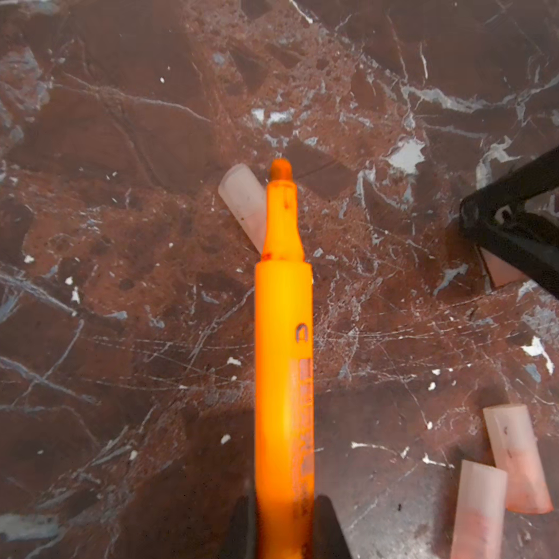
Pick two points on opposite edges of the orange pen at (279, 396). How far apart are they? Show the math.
Actual span ≈ 1.4 cm
Opposite edges: (254, 396), (313, 396)
Span in pixels = 313 - 254 = 59 px
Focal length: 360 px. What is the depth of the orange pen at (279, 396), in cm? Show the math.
Distance = focal length * actual span / span in pixels = 360 * 1.4 / 59 = 8.5 cm
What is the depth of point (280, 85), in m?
0.163
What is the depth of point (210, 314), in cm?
13.5
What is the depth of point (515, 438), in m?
0.136
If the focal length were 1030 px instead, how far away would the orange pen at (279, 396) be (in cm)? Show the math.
Distance = focal length * actual span / span in pixels = 1030 * 1.4 / 59 = 24.4 cm
